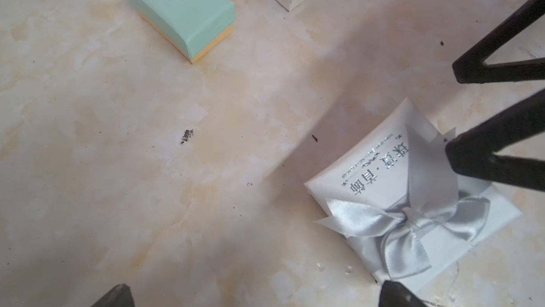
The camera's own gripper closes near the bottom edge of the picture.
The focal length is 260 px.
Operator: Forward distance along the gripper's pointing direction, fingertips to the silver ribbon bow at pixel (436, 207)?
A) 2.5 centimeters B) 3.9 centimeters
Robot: B) 3.9 centimeters
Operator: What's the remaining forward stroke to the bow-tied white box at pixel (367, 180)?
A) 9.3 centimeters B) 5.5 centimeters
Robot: B) 5.5 centimeters
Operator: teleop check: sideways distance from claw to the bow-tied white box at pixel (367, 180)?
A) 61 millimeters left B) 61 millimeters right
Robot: B) 61 millimeters right
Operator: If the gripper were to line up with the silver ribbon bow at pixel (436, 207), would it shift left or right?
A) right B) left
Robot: A) right
